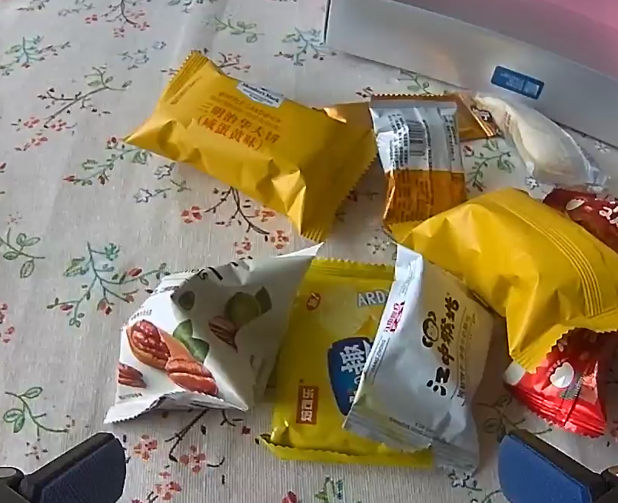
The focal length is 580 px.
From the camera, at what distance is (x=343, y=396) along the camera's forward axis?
0.21 meters

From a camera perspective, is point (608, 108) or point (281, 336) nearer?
point (281, 336)

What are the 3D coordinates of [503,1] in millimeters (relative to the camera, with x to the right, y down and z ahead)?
(163, -216, 437)

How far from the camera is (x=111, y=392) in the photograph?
0.22 m

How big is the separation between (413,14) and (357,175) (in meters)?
0.12

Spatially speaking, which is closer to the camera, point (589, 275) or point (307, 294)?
point (589, 275)

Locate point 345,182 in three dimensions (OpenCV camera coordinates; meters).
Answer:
(0.018, -0.033, 0.277)

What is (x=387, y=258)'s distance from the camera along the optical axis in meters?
0.27

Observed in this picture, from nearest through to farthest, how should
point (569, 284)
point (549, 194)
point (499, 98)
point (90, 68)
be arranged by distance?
1. point (569, 284)
2. point (549, 194)
3. point (499, 98)
4. point (90, 68)

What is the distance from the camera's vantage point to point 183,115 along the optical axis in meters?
0.27

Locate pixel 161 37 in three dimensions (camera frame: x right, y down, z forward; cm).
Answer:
(-10.1, -14.9, 37.0)

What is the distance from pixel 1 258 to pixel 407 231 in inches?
7.87

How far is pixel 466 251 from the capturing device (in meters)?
0.23

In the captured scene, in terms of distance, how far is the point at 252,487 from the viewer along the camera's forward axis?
0.663ft

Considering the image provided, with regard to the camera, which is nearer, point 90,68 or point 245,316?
point 245,316

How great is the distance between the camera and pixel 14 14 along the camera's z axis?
38.9cm

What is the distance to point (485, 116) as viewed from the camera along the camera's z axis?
1.060 ft

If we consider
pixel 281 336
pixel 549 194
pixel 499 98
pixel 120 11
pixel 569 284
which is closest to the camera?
pixel 569 284

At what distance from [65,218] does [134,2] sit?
21.2cm

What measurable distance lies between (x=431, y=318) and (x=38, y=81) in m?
0.29

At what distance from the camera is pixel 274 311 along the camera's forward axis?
0.701 ft

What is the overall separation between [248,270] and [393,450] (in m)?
0.09

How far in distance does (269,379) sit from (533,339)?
0.10 meters
